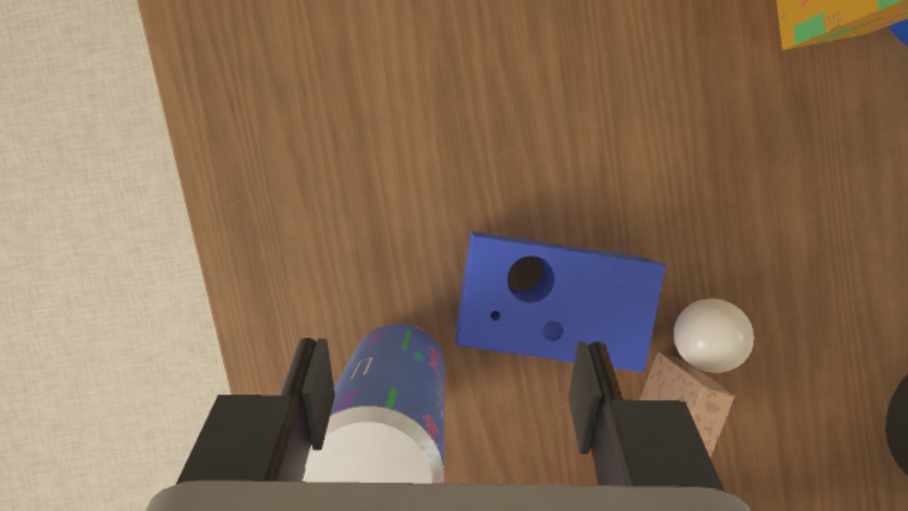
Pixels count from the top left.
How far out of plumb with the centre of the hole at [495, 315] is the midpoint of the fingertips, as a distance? 32 millimetres
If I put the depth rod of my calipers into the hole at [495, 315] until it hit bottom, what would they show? 9 millimetres
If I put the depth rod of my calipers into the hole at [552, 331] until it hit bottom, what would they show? 4 millimetres
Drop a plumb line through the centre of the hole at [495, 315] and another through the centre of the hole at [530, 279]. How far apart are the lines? 26 millimetres
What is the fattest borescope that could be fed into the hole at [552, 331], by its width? 11 millimetres
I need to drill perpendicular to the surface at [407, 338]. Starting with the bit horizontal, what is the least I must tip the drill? 0 degrees
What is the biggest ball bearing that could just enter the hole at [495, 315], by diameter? 5 millimetres
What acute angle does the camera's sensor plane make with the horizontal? 7 degrees
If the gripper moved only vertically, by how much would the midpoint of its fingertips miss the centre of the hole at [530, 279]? 42 millimetres
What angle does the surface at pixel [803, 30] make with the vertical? 0 degrees
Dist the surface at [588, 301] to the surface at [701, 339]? 63 millimetres
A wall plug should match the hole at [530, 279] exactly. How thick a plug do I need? 24 millimetres
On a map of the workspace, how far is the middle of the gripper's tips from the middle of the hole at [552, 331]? 61 millimetres
